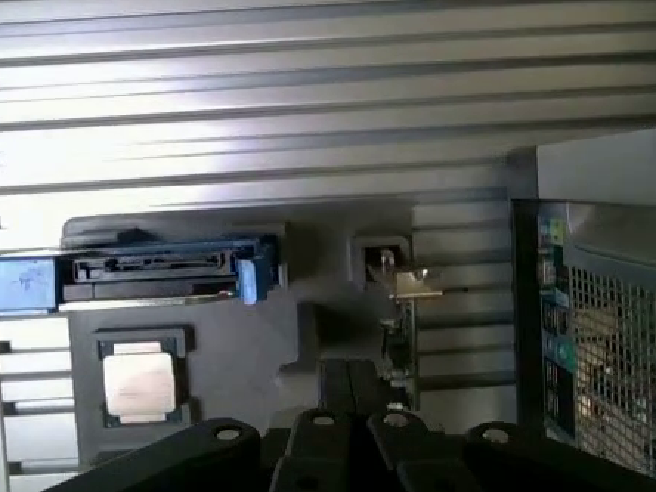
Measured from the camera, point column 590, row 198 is 264 mm away.
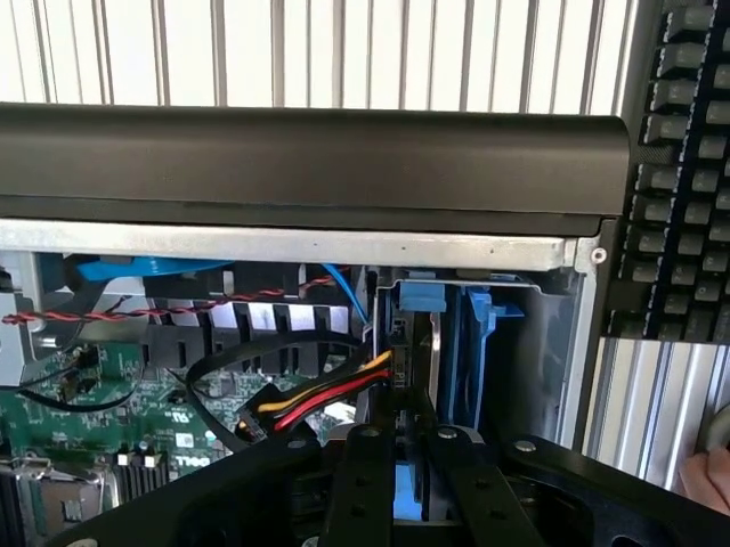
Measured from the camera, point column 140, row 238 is 149 mm away.
